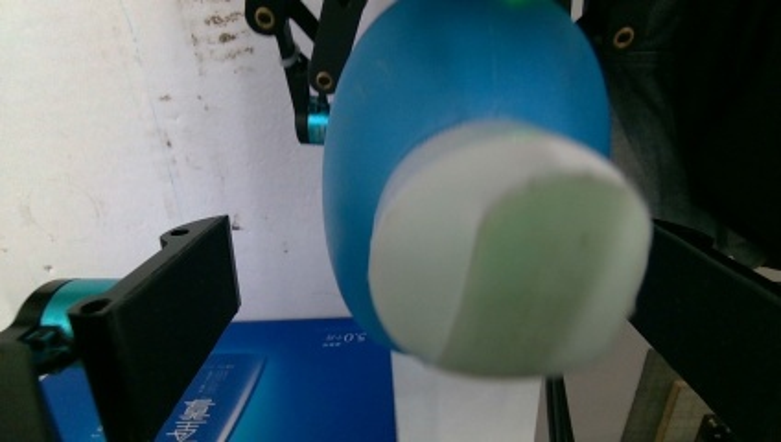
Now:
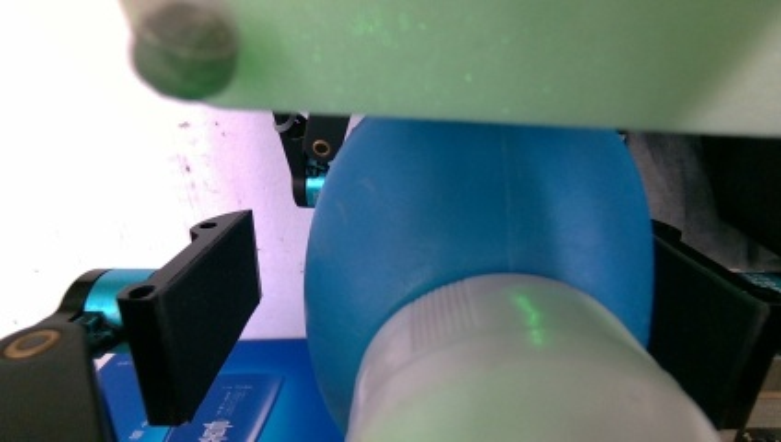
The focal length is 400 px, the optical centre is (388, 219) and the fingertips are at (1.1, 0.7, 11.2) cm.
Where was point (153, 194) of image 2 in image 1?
[132, 170]
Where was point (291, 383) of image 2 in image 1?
[276, 362]
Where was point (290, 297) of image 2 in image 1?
[274, 278]
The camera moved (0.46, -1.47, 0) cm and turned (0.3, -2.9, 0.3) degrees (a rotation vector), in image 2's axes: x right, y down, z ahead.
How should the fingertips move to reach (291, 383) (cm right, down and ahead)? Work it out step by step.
Match in image 1: (276, 362)
Lens distortion: small
Without the rotation = (276, 362) rotated by (-0.3, 2.9, -0.3) degrees = (298, 363)
Shift in y = 363 − 383 = -20 px
Pixels from centre = 363 − 219 = 144 px
Depth = (focal length × move down − pixels from centre × move ahead) ÷ shift = (400 × (-1.47) − 144 × 0) ÷ (-20) = (-588 − 0) ÷ (-20) = -588 ÷ (-20) = 29.4 cm
Right of the camera = (x − centre x) × depth ÷ focal length = (291 − 388) × 29.4 ÷ 400 = -7.1 cm
Down from the camera = (y − centre y) × depth ÷ focal length = (383 − 219) × 29.4 ÷ 400 = 12.1 cm
Offset = (right, down, depth) − fingertips = (-7.1, 12.1, 29.4) − (1.1, 0.7, 11.2) = (-8.2, 11.4, 18.2) cm
Between the fingers? no
